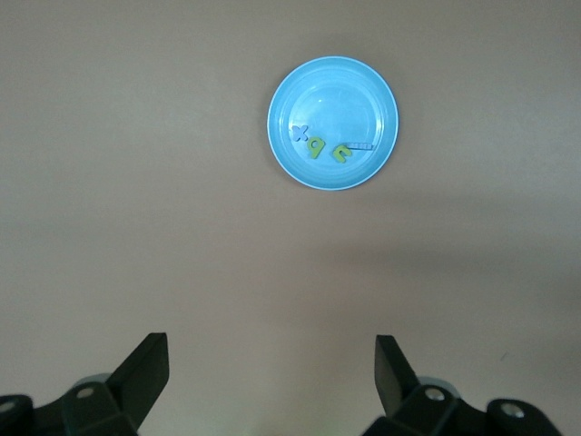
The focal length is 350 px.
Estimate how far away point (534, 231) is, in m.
0.58
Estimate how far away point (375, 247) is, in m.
0.60
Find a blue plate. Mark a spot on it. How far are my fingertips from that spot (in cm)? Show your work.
Where the fingertips would meet: at (271, 355), depth ≈ 16.4 cm
Blue plate: at (331, 126), depth ≈ 55.7 cm
Ahead = object depth − fingertip depth = 55.7 − 16.4 = 39.3 cm
Right of the fingertips ≈ 7.1 cm
Down from the fingertips ≈ -21.3 cm
Total distance = √(ahead² + right² + down²) = √(39.3² + 7.1² + (-21.3)²) = 45.3 cm
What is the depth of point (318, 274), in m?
0.61
